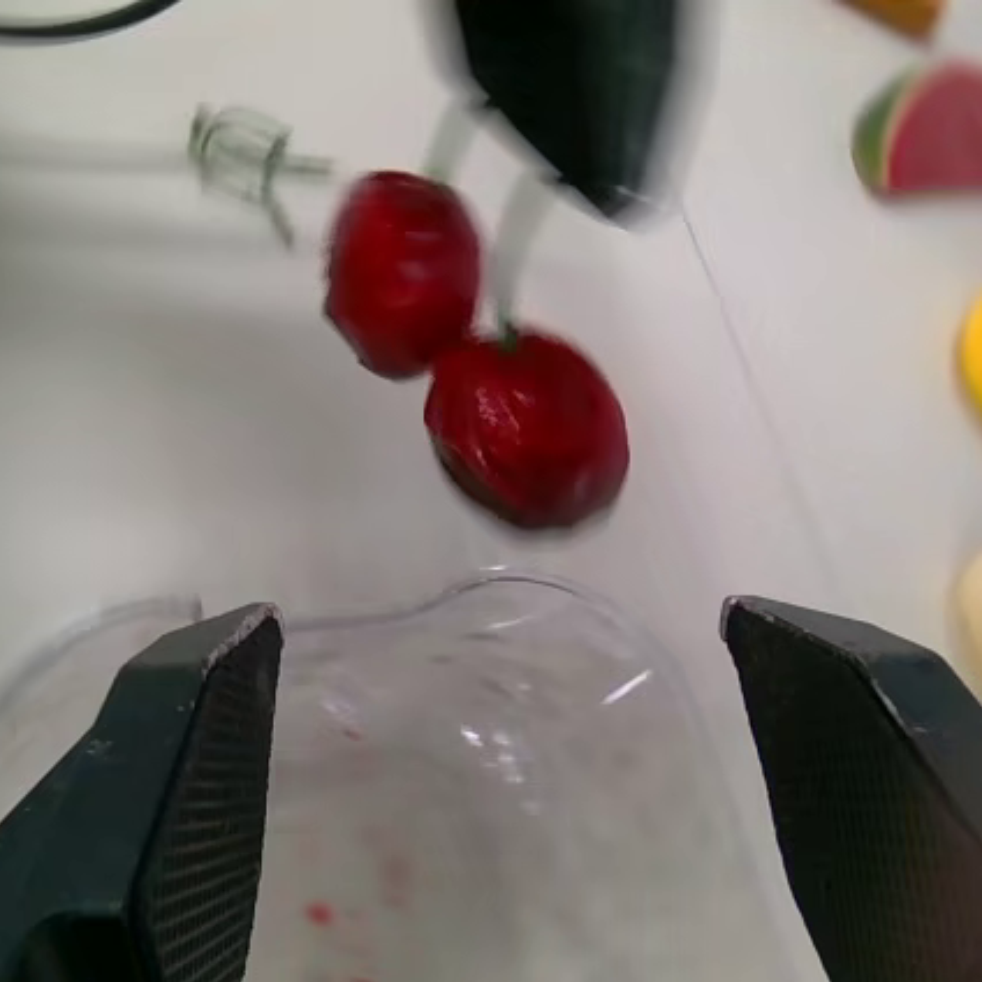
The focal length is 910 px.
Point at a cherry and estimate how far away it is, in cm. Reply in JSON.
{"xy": [406, 244], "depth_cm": 12.5}
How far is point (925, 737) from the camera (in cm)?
6.6
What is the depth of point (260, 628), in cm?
9.9
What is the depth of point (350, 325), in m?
0.13
